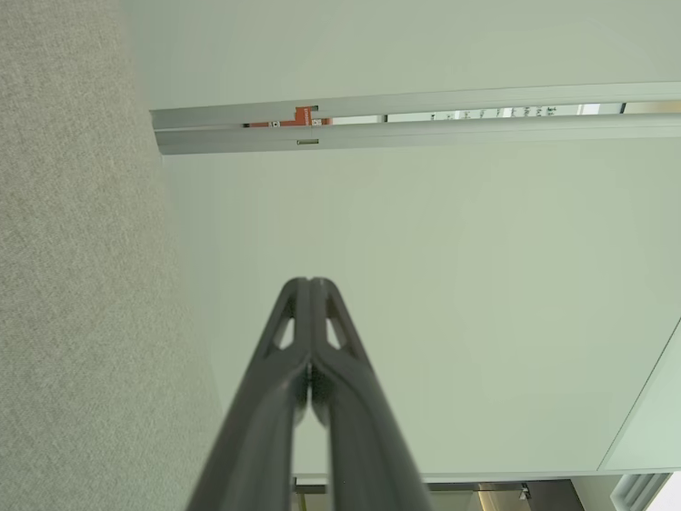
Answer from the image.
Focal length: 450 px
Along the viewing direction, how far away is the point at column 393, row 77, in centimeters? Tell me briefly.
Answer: Roughly 67.3cm from the viewpoint.
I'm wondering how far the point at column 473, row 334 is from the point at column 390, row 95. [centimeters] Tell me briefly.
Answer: Looks like 50.8cm.
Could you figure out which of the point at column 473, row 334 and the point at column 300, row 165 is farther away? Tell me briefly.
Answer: The point at column 473, row 334, it's more distant.
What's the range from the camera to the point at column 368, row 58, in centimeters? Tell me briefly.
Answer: Depth: 65.8cm.
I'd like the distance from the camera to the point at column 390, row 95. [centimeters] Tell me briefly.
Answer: Roughly 68.6cm.
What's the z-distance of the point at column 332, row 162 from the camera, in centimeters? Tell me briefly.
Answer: The point at column 332, row 162 sits about 73.5cm away.
